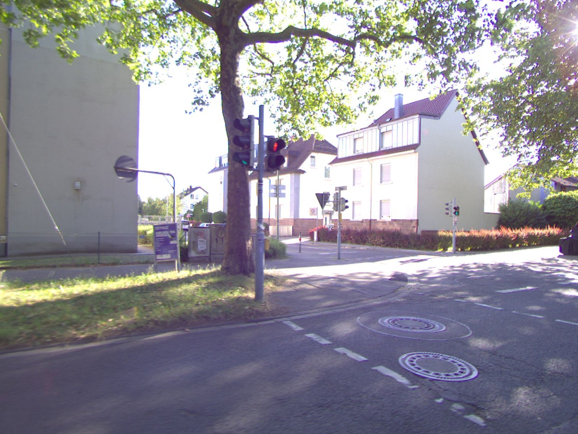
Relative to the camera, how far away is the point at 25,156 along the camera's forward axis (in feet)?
46.6

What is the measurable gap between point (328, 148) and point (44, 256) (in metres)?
36.7

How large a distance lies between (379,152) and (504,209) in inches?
611

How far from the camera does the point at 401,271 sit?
1248 cm

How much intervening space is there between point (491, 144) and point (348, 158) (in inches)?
457

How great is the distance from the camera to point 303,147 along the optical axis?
4508 cm

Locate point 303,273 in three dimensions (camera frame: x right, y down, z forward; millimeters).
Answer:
(407, 1567, 10593)

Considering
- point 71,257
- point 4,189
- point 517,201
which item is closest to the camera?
point 71,257

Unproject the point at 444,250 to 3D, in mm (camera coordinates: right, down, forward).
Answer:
(9284, 1946, 22241)

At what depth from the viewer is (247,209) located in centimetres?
870

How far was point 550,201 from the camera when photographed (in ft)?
118

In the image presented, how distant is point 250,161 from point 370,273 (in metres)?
6.58

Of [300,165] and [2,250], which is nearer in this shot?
[2,250]

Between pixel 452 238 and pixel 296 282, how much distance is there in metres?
18.0

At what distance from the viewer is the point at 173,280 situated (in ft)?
24.0

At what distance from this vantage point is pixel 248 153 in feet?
19.9

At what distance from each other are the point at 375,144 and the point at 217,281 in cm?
2778

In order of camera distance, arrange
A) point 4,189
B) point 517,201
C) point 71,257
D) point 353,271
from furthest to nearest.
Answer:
point 517,201
point 4,189
point 71,257
point 353,271

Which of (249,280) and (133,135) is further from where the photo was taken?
(133,135)

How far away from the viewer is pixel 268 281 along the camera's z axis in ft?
26.6

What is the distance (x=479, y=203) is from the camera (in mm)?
34964

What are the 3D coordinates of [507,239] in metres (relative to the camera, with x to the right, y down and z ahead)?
(14.77, 1.44, 25.39)

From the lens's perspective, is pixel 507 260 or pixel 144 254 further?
pixel 507 260
